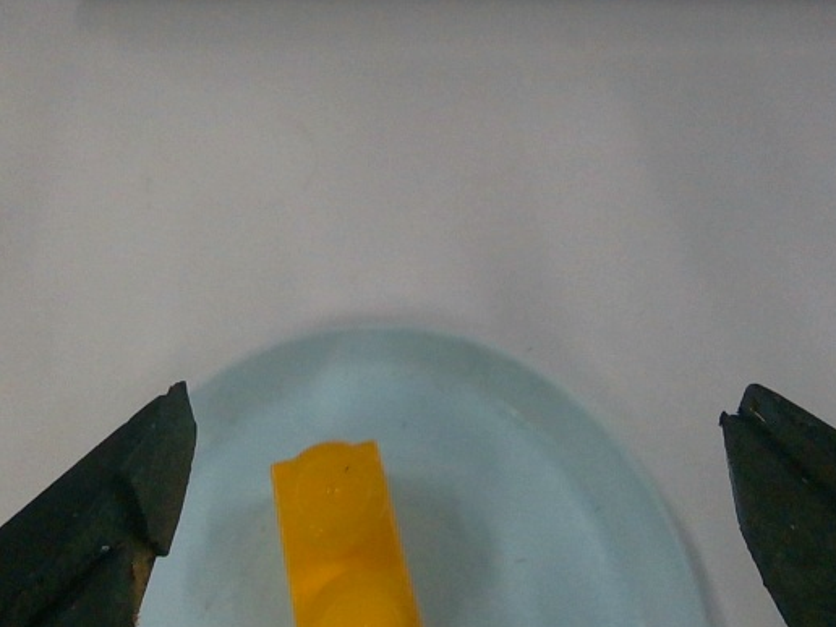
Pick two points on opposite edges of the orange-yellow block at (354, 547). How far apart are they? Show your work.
Physical size ≈ 2.8 cm
Edge pixels: (286, 561), (399, 539)
Size in the image = √((399 − 286)² + (561 − 539)²) = 115 px
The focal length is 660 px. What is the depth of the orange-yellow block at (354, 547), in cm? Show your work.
Distance = focal length × physical size ÷ size in the image = 660 × 2.8 ÷ 115 = 16.1 cm
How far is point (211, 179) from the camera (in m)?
0.28
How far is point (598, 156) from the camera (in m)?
0.31
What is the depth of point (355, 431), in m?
0.22
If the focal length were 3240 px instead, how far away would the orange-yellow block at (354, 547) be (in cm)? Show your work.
Distance = focal length × physical size ÷ size in the image = 3240 × 2.8 ÷ 115 = 78.9 cm
